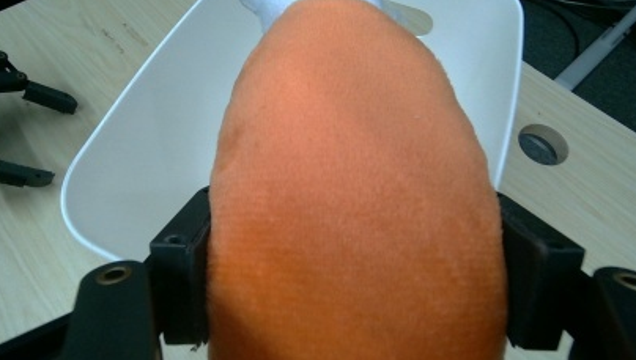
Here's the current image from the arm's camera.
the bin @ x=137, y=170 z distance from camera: 7.9 inches.
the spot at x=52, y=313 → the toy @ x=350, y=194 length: 12.3 inches.
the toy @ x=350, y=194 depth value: 2.5 inches.
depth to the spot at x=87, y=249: 11.4 inches.
